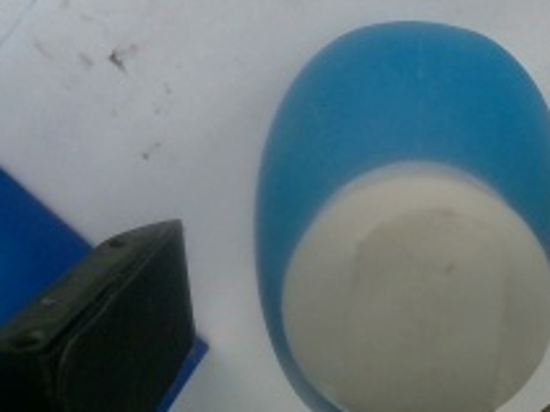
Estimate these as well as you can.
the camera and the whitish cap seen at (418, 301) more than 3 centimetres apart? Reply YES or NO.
YES

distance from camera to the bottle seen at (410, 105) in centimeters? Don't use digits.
seven centimetres

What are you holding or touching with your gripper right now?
Nothing that I can see.

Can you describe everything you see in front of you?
I see a rounded blue object with a whitish, round, cap-like end, against a pale surface with a few dark smudges. At the lower left is a dark, angular piece that looks like part of my gripper, with a flat, bright blue shape behind it.

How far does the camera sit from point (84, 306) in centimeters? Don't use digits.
eight centimetres

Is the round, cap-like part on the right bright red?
No, it's whitish.

